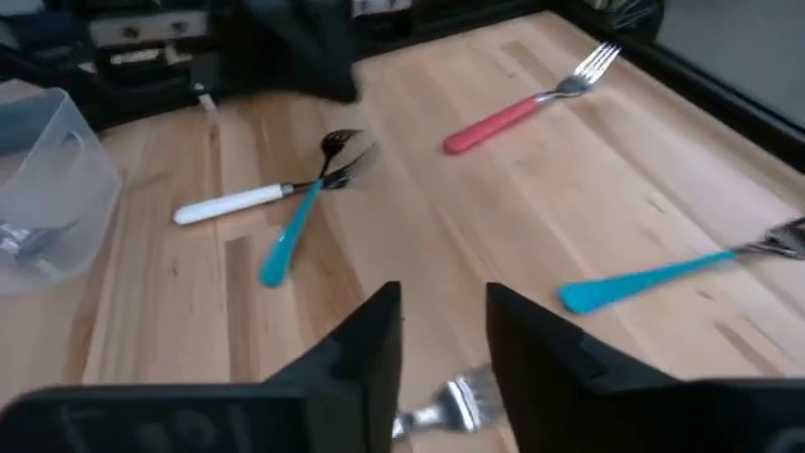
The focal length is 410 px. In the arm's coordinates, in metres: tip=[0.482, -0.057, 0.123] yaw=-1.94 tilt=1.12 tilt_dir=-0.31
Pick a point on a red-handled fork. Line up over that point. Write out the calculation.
Red-handled fork: at (576, 83)
Spot straight below the gripper: (462, 441)
Error right in the image ~ 0.132 m
Error up in the image ~ 0.300 m
Image right, in the arm's axes = (cos(yaw), sin(yaw)) = (cos(-1.94), sin(-1.94)) = (-0.361, -0.933)
Image up, in the arm's axes = (-sin(yaw), cos(yaw)) = (0.933, -0.361)
Move = error right * image right + error up * image up = 0.132 * (-0.361, -0.933) + 0.300 * (0.933, -0.361) = (0.232, -0.231) m
New position = tip + move = (0.482, -0.057) + (0.232, -0.231) = (0.714, -0.288) m
Distance to move = sqrt(0.232**2 + (-0.231)**2) = 0.327 m
Lined up to begin with (within 0.02 m)? 0.327 >= 0.02, so no
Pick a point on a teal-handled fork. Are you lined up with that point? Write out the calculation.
Teal-handled fork: at (585, 296)
Spot straight below the gripper: (462, 441)
Error right in the image ~ 0.079 m
Error up in the image ~ 0.077 m
Image right, in the arm's axes = (cos(yaw), sin(yaw)) = (cos(-1.94), sin(-1.94)) = (-0.361, -0.933)
Image up, in the arm's axes = (-sin(yaw), cos(yaw)) = (0.933, -0.361)
Move = error right * image right + error up * image up = 0.079 * (-0.361, -0.933) + 0.077 * (0.933, -0.361) = (0.043, -0.102) m
New position = tip + move = (0.482, -0.057) + (0.043, -0.102) = (0.525, -0.159) m
Distance to move = sqrt(0.043**2 + (-0.102)**2) = 0.111 m
Lined up (within 0.02 m)? 0.111 >= 0.02, so no
